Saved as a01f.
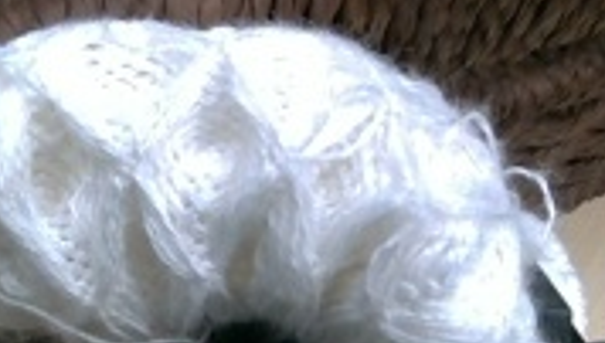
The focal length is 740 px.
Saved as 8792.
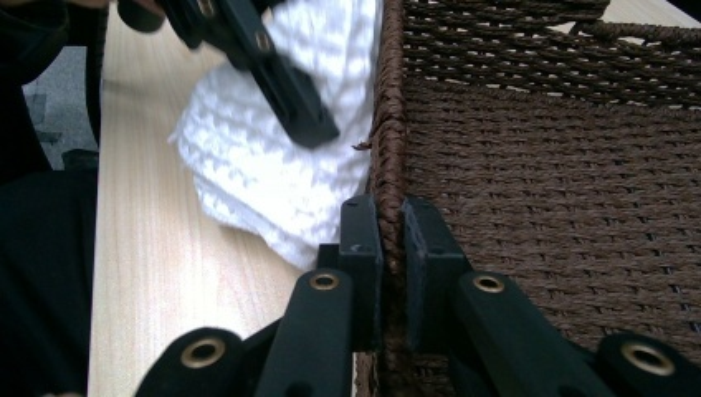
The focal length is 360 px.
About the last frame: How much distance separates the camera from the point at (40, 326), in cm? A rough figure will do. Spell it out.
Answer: twenty-six centimetres
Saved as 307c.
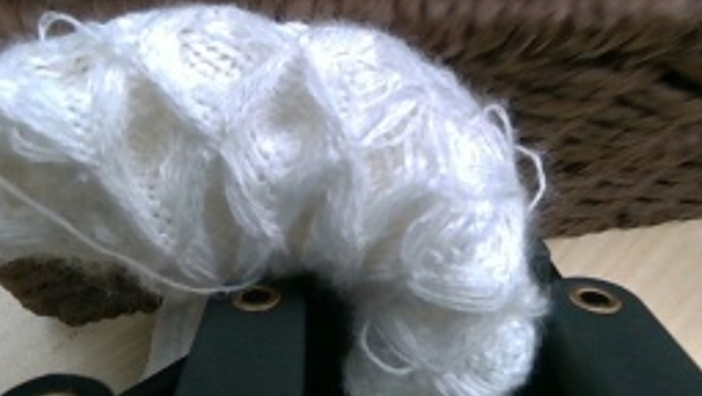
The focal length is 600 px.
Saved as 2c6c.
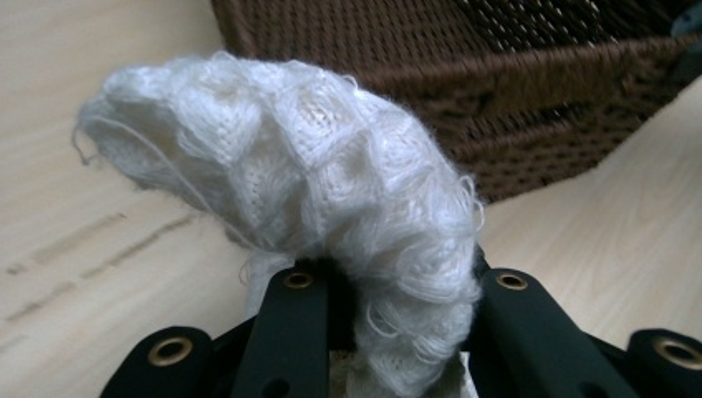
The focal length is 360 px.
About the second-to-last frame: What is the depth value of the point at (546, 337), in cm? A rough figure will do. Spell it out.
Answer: seven centimetres
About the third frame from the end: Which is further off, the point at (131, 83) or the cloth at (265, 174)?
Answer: the point at (131, 83)
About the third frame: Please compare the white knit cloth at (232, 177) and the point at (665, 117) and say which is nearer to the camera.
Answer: the white knit cloth at (232, 177)
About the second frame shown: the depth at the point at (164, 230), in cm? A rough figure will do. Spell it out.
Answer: twenty-two centimetres
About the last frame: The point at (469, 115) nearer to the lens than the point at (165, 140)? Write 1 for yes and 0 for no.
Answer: 0
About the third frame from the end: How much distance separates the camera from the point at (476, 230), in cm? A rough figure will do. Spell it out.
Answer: twenty-two centimetres
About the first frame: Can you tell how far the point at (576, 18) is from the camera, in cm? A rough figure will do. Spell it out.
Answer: eleven centimetres
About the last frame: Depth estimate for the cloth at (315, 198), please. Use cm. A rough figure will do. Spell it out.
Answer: six centimetres
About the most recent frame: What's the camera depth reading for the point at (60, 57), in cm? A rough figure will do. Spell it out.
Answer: twenty-seven centimetres
